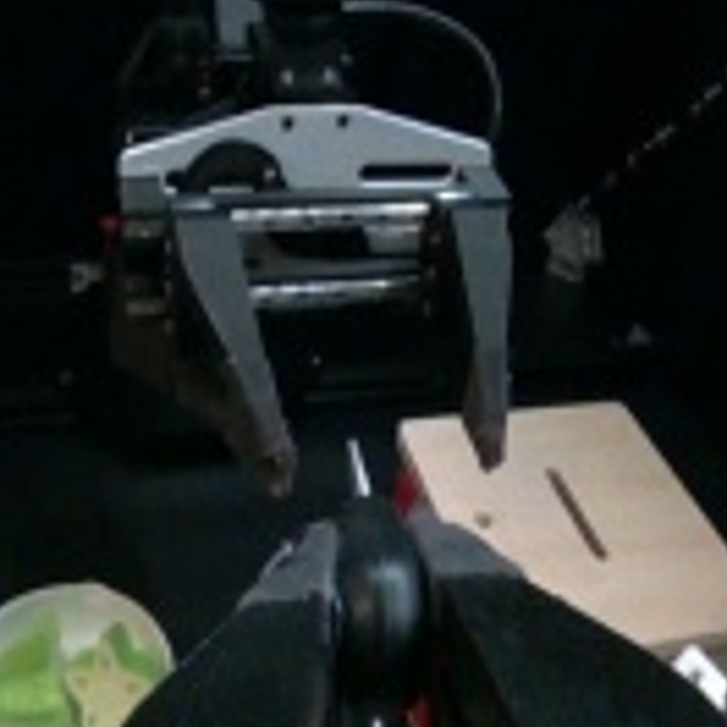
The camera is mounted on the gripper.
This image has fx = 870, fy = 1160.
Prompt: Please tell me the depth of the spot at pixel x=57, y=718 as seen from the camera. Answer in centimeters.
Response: 49.0 centimeters from the camera.

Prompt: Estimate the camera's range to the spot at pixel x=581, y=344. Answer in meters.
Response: Depth: 0.928 meters.

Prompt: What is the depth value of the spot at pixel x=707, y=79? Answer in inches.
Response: About 33.8 inches from the camera.

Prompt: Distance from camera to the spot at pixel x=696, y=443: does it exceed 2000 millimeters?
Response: No

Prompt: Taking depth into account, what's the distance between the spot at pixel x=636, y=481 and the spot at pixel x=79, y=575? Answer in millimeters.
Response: I get 380 millimeters.

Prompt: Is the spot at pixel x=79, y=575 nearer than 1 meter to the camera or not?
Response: Yes

